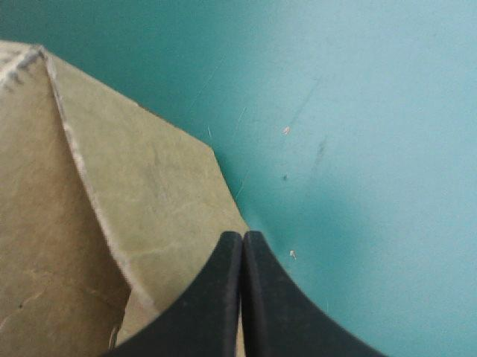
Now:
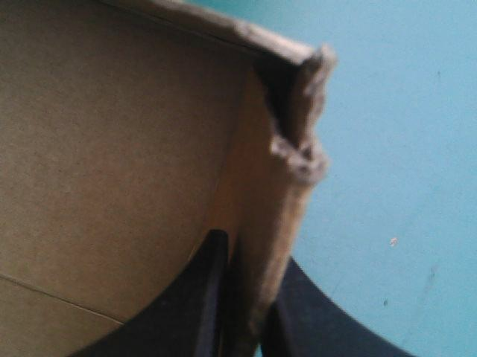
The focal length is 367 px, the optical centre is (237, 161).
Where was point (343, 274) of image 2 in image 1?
[249, 163]
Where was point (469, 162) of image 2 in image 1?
[345, 48]
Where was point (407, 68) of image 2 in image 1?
out of view
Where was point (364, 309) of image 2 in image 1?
[268, 185]
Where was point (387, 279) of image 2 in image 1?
[284, 160]
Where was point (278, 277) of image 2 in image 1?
moved
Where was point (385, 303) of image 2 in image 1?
[285, 178]
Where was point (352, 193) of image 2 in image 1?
[249, 100]
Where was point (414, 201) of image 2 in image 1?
[300, 94]
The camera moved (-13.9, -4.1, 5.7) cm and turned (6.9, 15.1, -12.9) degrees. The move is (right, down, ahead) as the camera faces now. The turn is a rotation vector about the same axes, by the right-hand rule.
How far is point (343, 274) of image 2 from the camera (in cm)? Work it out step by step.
Match in image 1: (249, 163)
Lens distortion: small
Corrected for the turn = (249, 163) rotated by (-6.9, -15.1, 12.9) degrees = (145, 200)
Parallax in x = 145 − 343 = -198 px
Pixels from centre = 145 − 237 = -92 px
Depth = (focal length × move right − pixels from centre × move ahead) / parallax = (367 × (-13.9) − (-92) × 5.7) / (-198) = (-5101.3 − (-524.4)) / (-198) = -4576.9 / (-198) = 23.1 cm
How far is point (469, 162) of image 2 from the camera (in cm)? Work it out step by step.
Match in image 1: (345, 48)
Lens distortion: small
Corrected for the turn = (345, 48) rotated by (-6.9, -15.1, 12.9) degrees = (260, 113)
Parallax in x = 260 − 469 = -209 px
Pixels from centre = 260 − 237 = 23 px
Depth = (focal length × move right − pixels from centre × move ahead) / parallax = (367 × (-13.9) − 23 × 5.7) / (-209) = (-5101.3 − 131.1) / (-209) = -5232.4 / (-209) = 25.0 cm
